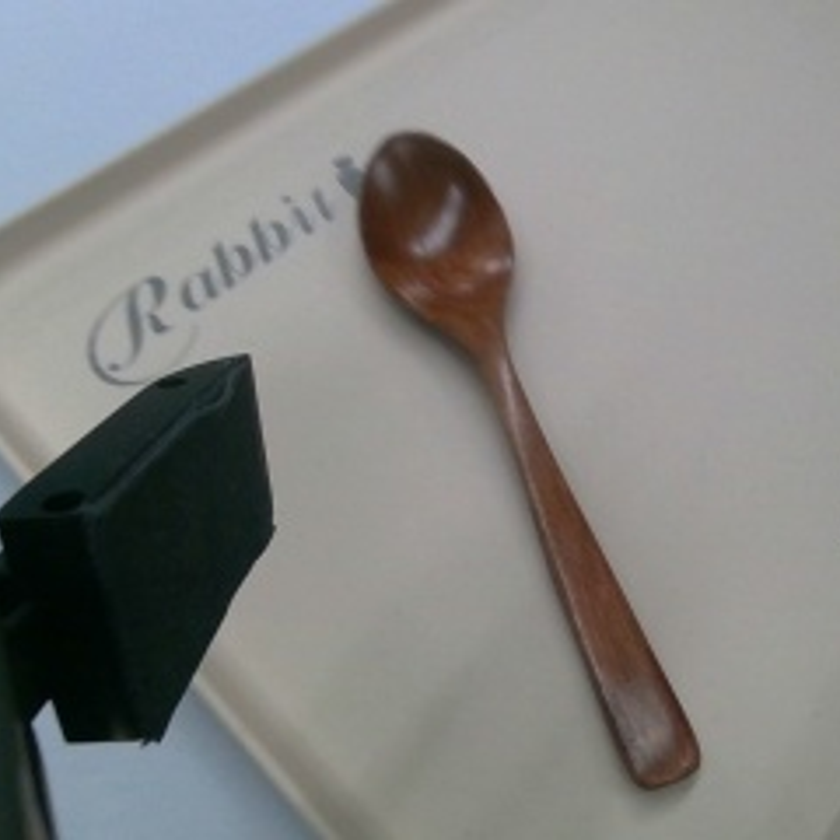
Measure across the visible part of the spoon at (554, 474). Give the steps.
Actual span ≈ 18.2 cm
Opposite edges: (389, 142), (698, 762)
Apparent span = √((698 − 389)² + (762 − 142)²) = 693 px
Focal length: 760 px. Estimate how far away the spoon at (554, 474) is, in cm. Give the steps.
Depth = focal length × actual span / apparent span = 760 × 18.2 / 693 = 20.0 cm
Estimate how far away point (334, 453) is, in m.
0.194
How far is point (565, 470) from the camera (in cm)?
19.3
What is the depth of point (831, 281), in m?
0.225
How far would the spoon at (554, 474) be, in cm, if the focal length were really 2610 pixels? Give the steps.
Depth = focal length × actual span / apparent span = 2610 × 18.2 / 693 = 68.5 cm
